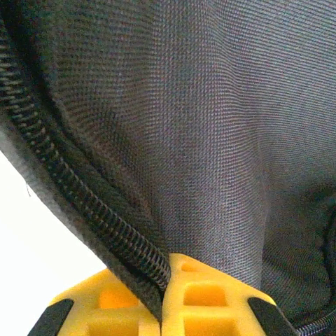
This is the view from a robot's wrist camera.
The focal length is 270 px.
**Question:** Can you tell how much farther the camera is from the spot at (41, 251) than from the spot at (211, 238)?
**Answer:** 7.9 centimeters.

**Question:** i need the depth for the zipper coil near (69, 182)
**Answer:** 6.0 centimeters.

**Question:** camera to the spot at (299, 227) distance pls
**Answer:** 16.0 centimeters.

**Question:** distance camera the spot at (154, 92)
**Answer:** 9.0 centimeters.

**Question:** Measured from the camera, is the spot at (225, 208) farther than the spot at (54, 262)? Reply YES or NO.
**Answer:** NO.

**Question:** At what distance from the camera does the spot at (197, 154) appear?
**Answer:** 9.9 centimeters.

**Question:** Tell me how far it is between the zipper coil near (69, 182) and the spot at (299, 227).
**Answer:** 14.4 centimeters.

